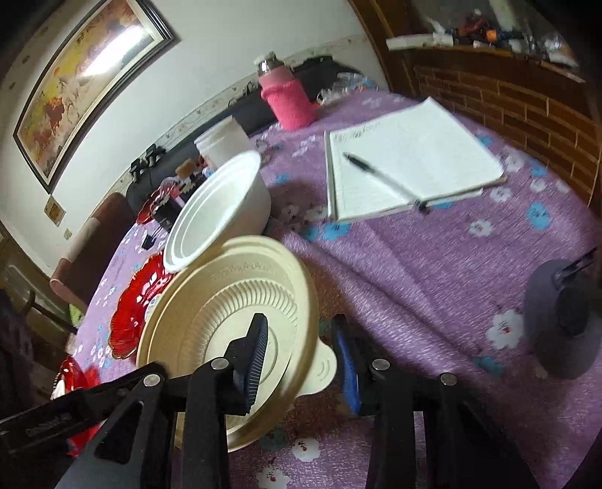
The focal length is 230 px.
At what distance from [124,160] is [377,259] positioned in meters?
2.024

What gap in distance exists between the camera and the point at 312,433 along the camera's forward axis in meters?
0.102

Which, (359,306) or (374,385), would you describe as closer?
(374,385)

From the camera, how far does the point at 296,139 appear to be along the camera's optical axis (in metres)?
0.394

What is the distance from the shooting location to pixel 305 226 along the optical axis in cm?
21.5

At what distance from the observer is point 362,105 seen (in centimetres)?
37.6

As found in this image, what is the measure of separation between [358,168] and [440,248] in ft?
0.430

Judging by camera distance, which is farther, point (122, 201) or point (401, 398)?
point (122, 201)

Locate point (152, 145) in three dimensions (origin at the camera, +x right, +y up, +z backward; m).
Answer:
(-1.065, 0.844, -1.306)

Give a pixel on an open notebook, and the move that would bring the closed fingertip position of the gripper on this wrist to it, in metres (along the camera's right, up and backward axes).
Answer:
(406, 165), offset (0.107, 0.129, -0.067)

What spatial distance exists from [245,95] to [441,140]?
148.0 centimetres

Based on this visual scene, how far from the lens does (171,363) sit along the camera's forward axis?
149mm

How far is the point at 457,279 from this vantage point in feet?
0.391

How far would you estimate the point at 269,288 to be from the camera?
17.0cm

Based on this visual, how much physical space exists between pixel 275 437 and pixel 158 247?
385 mm

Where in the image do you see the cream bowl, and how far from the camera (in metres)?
(225, 301), 0.186 metres

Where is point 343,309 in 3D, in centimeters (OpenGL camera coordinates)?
(2.6, -2.9, -12.9)

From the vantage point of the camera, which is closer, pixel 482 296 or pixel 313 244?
pixel 482 296

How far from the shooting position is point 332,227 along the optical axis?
199 millimetres
